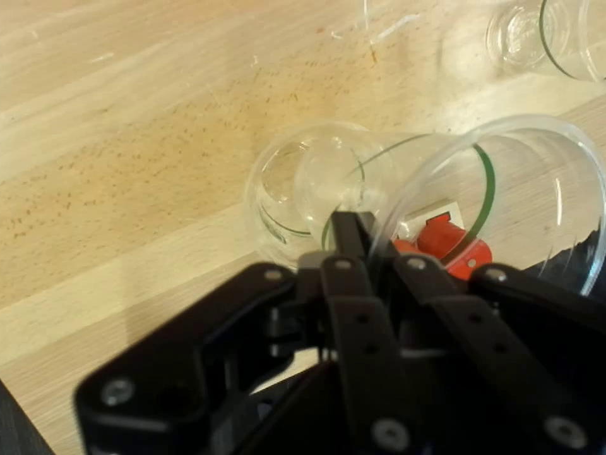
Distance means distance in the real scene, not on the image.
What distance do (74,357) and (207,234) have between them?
0.151m

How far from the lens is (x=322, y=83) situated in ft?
1.149

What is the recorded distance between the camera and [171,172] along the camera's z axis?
0.345m

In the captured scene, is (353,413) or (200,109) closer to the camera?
(353,413)

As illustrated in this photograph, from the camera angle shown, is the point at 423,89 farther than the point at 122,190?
Yes

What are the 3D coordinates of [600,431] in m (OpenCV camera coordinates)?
(0.043, 0.030, 0.071)

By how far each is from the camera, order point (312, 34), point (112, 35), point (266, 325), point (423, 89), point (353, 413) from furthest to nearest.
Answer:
point (423, 89), point (312, 34), point (112, 35), point (266, 325), point (353, 413)

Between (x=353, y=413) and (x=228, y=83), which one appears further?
(x=228, y=83)

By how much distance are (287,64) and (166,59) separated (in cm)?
8.7

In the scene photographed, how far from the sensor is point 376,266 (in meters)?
0.143

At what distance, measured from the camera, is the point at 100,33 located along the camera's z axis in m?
0.312

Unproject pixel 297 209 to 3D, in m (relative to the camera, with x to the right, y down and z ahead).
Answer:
(-0.005, -0.014, 0.364)

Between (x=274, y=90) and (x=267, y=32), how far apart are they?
40 mm

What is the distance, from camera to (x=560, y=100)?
0.394 meters

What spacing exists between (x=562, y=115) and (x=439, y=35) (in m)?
0.130

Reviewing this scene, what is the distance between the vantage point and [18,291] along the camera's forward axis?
13.62 inches

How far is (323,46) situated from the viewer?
0.343 metres

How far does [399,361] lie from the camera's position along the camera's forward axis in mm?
84

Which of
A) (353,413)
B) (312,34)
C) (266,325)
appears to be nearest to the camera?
(353,413)

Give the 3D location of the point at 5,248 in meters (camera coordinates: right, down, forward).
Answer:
(-0.224, 0.015, 0.336)

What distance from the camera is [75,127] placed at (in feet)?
1.062

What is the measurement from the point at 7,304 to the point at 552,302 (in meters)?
0.374

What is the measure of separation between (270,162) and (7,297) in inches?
9.01
